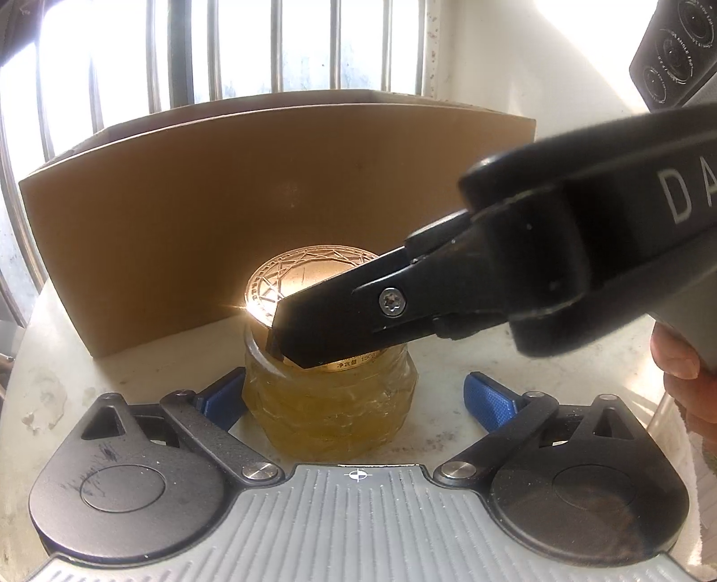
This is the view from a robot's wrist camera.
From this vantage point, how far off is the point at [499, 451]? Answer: 0.066 m.
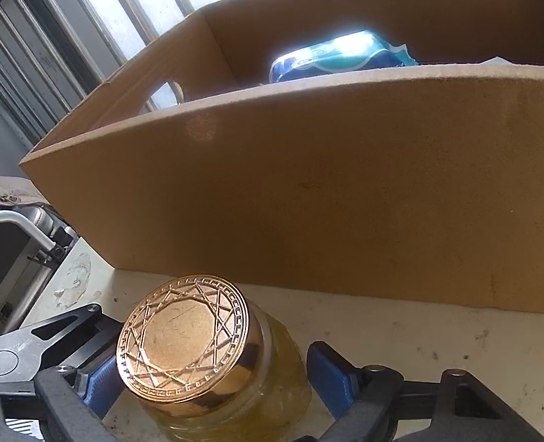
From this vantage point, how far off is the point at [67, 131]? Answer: 0.235 m.
